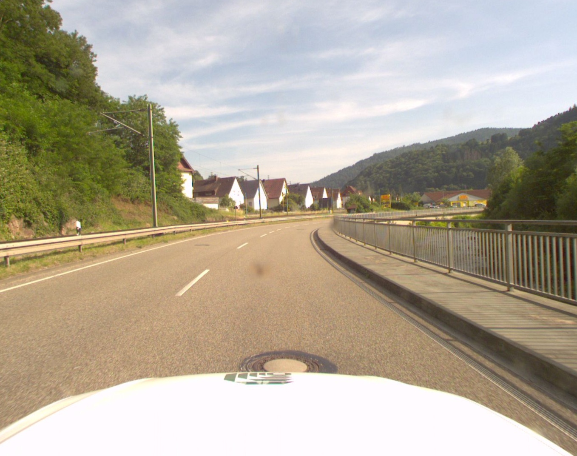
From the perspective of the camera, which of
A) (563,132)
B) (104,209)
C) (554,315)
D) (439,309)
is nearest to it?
(554,315)

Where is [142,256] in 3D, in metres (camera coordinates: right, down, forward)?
(-5.58, 1.07, 15.14)

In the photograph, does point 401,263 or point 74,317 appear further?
point 401,263

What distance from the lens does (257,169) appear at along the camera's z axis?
5911cm

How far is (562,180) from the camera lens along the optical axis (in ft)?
122

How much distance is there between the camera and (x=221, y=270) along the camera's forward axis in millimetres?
11498

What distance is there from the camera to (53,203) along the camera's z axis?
24.8 meters

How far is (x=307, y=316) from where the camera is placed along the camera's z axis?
6.30 meters

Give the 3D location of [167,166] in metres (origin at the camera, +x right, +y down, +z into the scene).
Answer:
(-15.77, -7.74, 51.49)

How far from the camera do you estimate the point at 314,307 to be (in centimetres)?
703

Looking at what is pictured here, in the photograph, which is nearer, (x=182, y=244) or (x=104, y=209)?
(x=182, y=244)

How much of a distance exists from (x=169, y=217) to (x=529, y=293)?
43.3 m

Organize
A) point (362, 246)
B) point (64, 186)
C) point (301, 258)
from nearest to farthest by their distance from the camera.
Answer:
point (301, 258) < point (362, 246) < point (64, 186)

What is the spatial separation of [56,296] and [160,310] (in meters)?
2.64

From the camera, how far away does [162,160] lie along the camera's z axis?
51.3m

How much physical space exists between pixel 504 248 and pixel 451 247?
2.08 meters

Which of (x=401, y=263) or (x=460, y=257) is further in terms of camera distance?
(x=401, y=263)

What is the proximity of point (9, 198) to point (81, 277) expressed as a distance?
15072 mm

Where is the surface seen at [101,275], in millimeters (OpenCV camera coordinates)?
(-4888, 1225, 10352)

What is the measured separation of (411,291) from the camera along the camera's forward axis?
764cm

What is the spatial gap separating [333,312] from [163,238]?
706 inches

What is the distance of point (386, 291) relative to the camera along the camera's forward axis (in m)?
8.58

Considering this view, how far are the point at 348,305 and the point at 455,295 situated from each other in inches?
66.8
